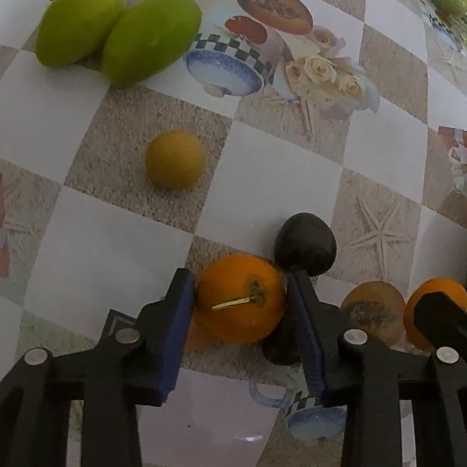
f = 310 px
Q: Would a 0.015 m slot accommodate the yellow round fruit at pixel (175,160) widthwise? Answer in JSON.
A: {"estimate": false}
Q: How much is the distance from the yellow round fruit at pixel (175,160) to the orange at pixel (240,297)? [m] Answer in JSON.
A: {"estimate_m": 0.060}
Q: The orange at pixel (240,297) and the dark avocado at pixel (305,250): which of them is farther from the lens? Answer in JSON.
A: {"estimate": "dark avocado"}
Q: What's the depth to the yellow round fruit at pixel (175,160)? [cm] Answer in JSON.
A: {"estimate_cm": 12.6}
